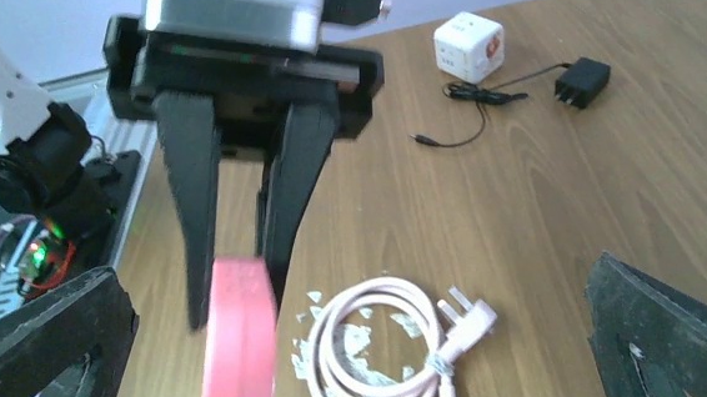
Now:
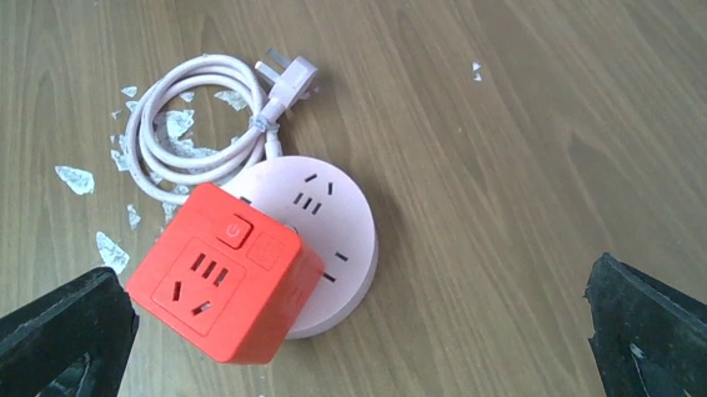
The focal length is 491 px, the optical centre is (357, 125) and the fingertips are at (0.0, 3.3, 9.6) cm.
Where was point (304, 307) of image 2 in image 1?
out of view
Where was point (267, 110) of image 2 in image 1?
[445, 351]
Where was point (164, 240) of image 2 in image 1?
out of view
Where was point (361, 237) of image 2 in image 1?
out of view
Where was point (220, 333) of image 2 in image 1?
out of view
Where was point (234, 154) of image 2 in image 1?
[408, 391]
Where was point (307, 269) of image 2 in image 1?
out of view
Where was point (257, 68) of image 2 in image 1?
[440, 306]
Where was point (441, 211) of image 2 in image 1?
out of view
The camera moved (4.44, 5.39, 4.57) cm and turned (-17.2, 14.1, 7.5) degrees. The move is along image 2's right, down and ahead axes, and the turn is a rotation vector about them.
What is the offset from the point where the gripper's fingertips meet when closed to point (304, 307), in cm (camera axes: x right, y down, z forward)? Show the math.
Same point in image 1: out of view, so can't triangulate
Estimated depth: about 25.5 cm
Right of the camera = (x - centre x) * depth / focal length = (304 - 357) * 25.5 / 491 = -2.8 cm
Down from the camera = (y - centre y) * depth / focal length = (307 - 125) * 25.5 / 491 = 9.5 cm
From the fingertips = (right, down, depth) - fingertips = (-2.8, 9.5, 25.5) - (0.0, 3.3, 9.6) = (-2.8, 6.2, 15.9) cm
Between the fingers? no
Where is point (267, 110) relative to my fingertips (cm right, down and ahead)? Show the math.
Same point in image 1: (445, 351)
Lens distortion: small
Without the rotation = (445, 351) rotated by (17.2, -14.1, -7.5) degrees = (337, 183)
Shift in y = 183 - 110 = 73 px
Pixels from centre = 183 - 125 = 58 px
Depth = (focal length * move down - pixels from centre * move ahead) / shift = (491 * 5.39 - 58 * 4.57) / 73 = (2646.49 - 265.06) / 73 = 2381.43 / 73 = 32.6 cm
Right of the camera = (x - centre x) * depth / focal length = (267 - 357) * 32.6 / 491 = -6.0 cm
Down from the camera = (y - centre y) * depth / focal length = (110 - 125) * 32.6 / 491 = -1.0 cm
From the fingertips = (right, down, depth) - fingertips = (-6.0, -1.0, 32.6) - (0.0, 3.3, 9.6) = (-6.0, -4.3, 23.0) cm
Between the fingers? no
